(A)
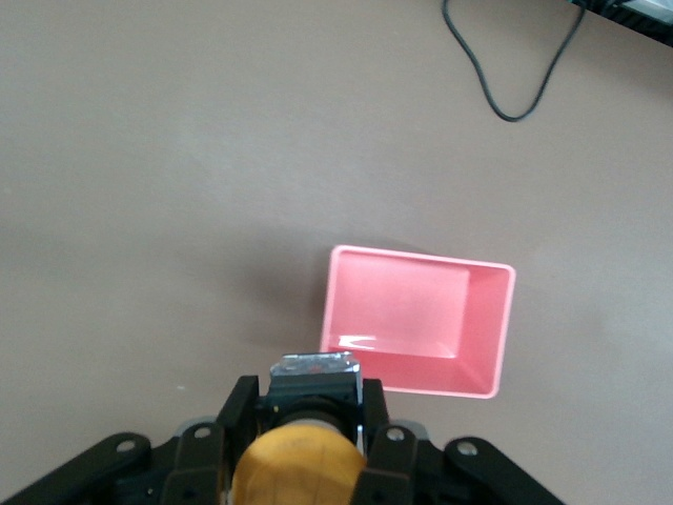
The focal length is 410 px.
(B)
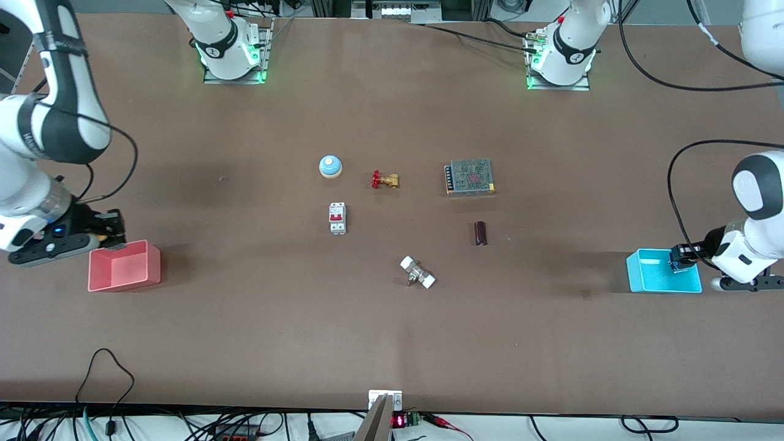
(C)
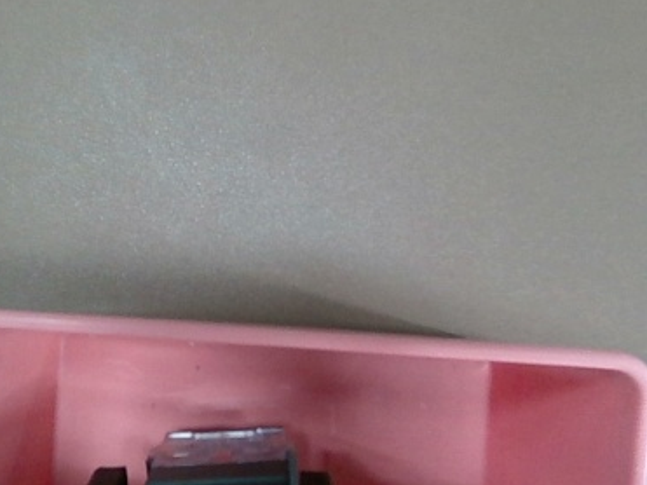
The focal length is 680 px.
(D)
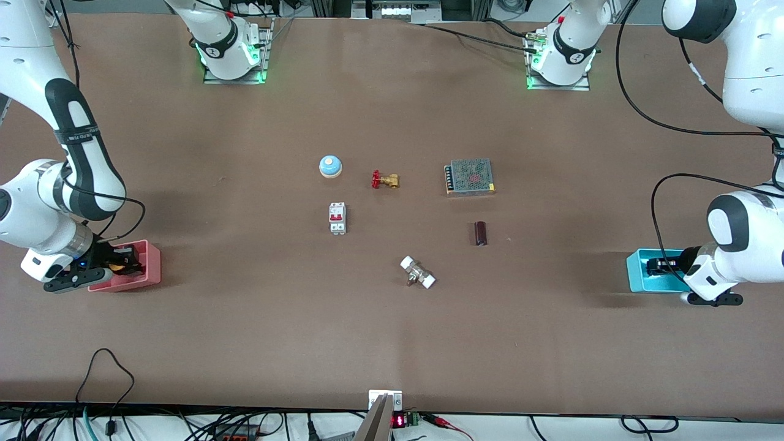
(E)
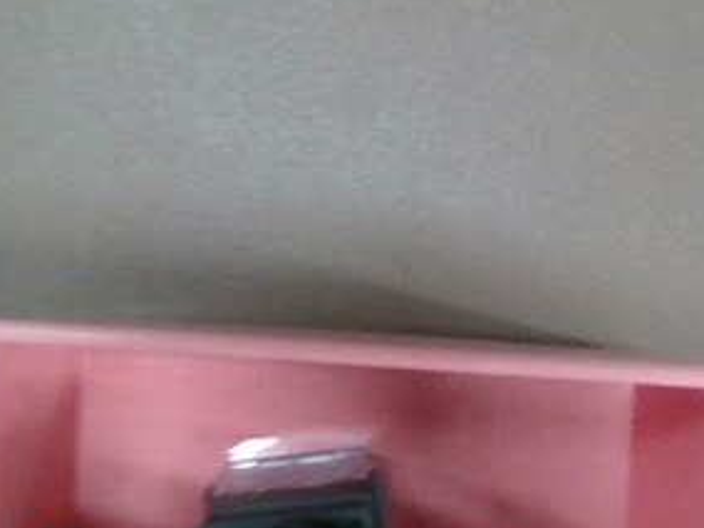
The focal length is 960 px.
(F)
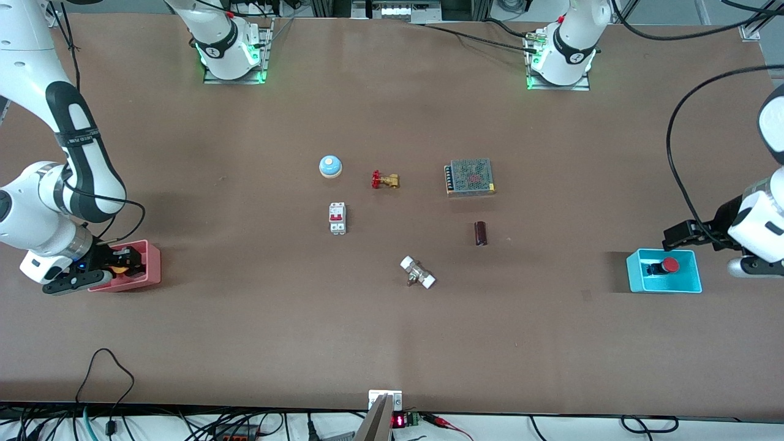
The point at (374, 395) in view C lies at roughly twenty centimetres from the camera.
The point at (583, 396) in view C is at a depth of sixteen centimetres.
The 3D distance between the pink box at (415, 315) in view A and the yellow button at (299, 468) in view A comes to twenty-nine centimetres.
